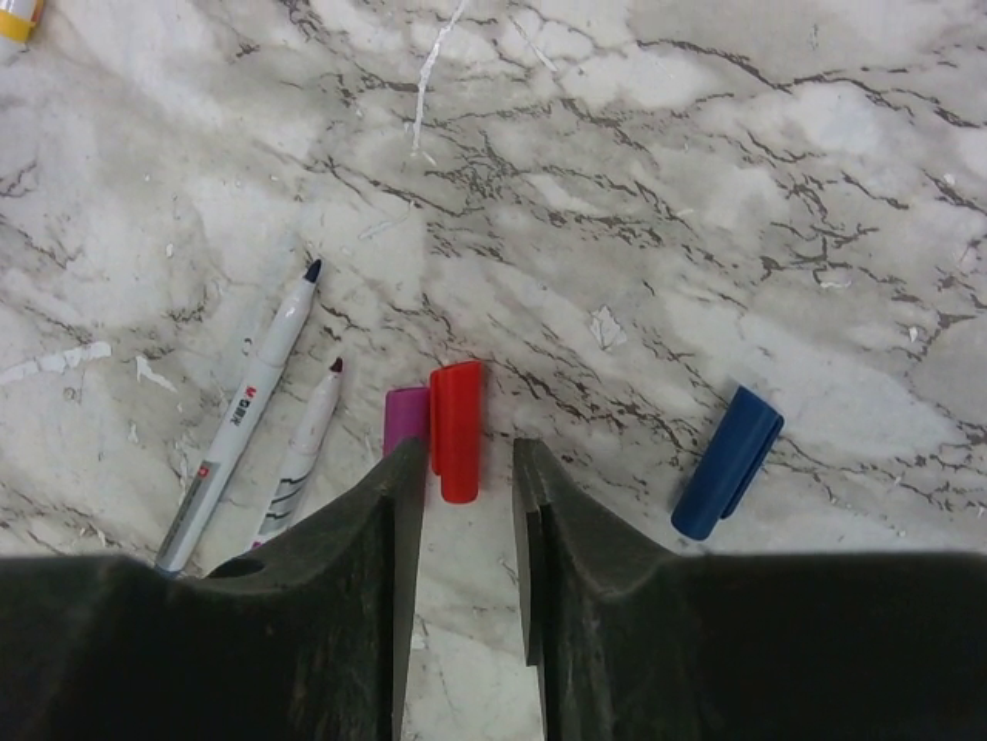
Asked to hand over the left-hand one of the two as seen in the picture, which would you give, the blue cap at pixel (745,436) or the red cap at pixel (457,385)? the red cap
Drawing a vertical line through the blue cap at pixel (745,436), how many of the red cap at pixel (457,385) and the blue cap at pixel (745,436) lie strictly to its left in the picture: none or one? one
